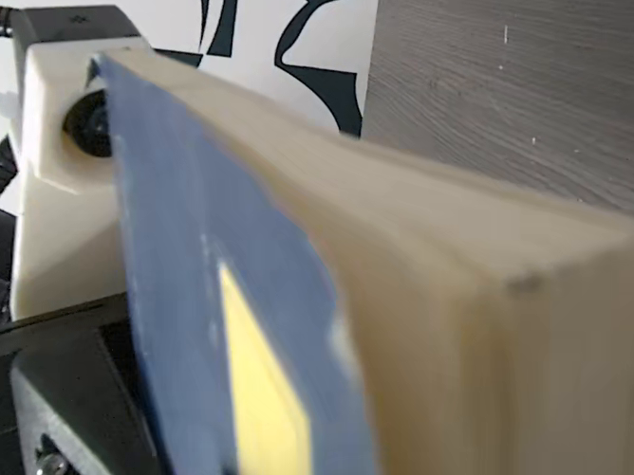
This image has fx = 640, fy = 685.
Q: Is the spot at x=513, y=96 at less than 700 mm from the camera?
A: Yes
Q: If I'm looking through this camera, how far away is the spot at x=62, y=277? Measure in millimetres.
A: ~187 mm
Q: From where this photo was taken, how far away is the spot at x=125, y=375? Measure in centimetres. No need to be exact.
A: ~17 cm
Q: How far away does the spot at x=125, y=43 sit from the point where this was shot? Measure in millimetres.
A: ~155 mm
